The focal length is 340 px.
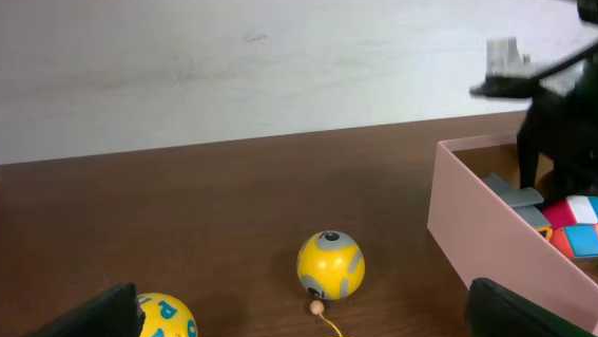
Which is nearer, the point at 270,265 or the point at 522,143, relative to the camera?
the point at 522,143

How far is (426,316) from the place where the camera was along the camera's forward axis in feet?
0.89

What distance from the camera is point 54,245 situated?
0.41 metres

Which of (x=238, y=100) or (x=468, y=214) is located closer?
(x=468, y=214)

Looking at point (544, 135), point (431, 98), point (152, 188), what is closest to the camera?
point (544, 135)

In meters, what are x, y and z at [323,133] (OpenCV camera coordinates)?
(0.044, -0.062, 0.614)

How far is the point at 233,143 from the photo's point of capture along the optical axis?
621 mm

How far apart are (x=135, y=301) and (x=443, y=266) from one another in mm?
291

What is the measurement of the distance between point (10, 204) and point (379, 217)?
20.79 inches

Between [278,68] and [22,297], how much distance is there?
44.5 cm

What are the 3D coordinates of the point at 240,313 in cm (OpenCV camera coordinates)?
(-5.0, 12.6, 29.5)

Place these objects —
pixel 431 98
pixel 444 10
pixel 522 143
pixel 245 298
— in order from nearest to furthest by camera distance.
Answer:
pixel 522 143, pixel 245 298, pixel 444 10, pixel 431 98

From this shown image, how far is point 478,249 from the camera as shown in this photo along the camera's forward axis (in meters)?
0.27

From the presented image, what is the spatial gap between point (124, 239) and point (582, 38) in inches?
30.06

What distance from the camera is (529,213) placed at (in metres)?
0.27

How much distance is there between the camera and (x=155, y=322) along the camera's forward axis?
220mm

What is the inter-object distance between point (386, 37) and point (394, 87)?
0.09m

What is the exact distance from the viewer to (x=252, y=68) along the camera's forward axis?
570 mm

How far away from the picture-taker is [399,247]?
13.55 inches

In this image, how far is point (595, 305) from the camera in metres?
0.17

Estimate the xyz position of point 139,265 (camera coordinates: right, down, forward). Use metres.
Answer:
(-0.168, 0.103, 0.362)

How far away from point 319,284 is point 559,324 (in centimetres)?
21.8

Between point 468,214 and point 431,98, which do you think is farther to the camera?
point 431,98
